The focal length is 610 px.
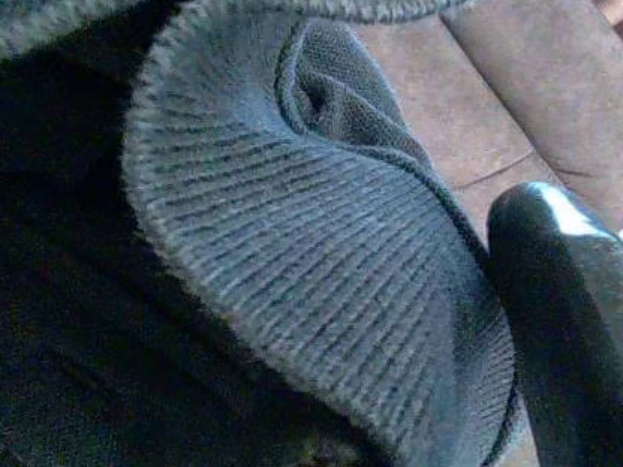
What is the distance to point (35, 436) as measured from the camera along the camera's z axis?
115 millimetres

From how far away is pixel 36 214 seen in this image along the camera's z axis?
0.106 meters

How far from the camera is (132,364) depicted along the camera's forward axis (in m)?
0.112

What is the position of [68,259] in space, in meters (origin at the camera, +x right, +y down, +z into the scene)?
(-0.041, 0.004, 0.108)

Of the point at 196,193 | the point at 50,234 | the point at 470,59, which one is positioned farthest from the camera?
the point at 470,59

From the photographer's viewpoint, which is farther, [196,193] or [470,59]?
[470,59]

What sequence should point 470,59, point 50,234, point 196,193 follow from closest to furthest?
point 196,193
point 50,234
point 470,59

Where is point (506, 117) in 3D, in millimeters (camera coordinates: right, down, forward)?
(319, -189, 971)

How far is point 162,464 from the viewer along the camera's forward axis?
0.115 metres

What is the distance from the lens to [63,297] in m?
0.111

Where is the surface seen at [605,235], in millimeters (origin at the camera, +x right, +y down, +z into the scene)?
(36, 0, 73)

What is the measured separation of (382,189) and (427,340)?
0.81 inches

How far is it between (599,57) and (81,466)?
103.6 centimetres

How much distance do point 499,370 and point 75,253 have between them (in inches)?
2.84

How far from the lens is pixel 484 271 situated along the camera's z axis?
0.092 m

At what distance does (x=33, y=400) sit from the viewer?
0.115 meters

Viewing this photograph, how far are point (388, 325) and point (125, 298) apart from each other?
6.2 centimetres

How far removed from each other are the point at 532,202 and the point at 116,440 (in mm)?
85

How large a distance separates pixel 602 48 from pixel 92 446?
1041 millimetres

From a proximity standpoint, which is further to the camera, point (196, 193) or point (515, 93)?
point (515, 93)

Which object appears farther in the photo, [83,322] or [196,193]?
[83,322]

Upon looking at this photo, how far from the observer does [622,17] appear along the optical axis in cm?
96.6

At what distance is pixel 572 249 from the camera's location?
0.230 feet
